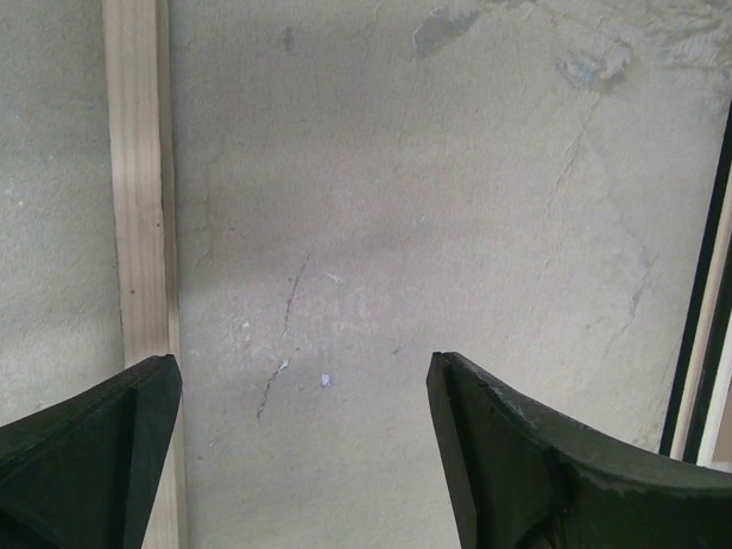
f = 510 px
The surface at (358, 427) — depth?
23.5cm
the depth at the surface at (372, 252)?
21.7cm
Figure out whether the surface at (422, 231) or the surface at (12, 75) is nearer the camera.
the surface at (12, 75)
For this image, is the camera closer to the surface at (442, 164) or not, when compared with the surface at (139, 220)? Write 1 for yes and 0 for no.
0
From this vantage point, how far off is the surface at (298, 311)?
20.9cm
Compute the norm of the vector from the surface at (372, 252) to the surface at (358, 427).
8.2cm
